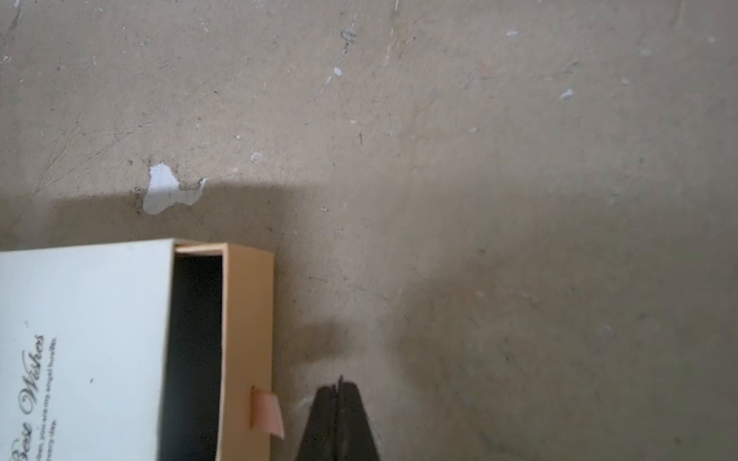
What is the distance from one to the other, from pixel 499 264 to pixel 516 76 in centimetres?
5.8

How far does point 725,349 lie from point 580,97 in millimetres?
73

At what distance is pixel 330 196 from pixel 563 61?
0.087 meters

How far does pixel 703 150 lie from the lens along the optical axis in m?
0.114

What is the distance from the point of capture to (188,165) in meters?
0.149

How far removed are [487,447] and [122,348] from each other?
0.106 metres

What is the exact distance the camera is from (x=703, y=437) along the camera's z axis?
0.353 feet

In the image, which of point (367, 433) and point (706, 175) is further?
point (706, 175)

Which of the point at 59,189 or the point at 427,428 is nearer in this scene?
the point at 427,428

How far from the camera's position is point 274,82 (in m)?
0.146

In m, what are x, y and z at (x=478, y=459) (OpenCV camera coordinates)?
(0.030, 0.059, 0.115)

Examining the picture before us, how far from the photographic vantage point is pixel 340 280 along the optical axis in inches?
5.10

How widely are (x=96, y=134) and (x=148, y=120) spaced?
1.20 inches

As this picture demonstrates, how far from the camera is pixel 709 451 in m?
0.107

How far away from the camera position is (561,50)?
12.5cm

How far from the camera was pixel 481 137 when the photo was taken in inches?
4.99

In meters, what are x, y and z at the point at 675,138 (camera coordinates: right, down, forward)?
(0.087, -0.025, 0.116)

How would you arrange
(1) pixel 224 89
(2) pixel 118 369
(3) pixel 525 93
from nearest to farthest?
1. (2) pixel 118 369
2. (3) pixel 525 93
3. (1) pixel 224 89

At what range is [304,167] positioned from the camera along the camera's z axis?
13.8 cm

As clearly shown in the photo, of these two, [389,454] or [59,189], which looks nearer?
[389,454]

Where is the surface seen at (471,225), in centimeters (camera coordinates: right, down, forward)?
(3.2, -0.2, 12.4)

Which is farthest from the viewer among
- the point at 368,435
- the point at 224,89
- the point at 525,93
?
the point at 224,89

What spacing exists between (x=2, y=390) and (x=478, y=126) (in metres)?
0.171
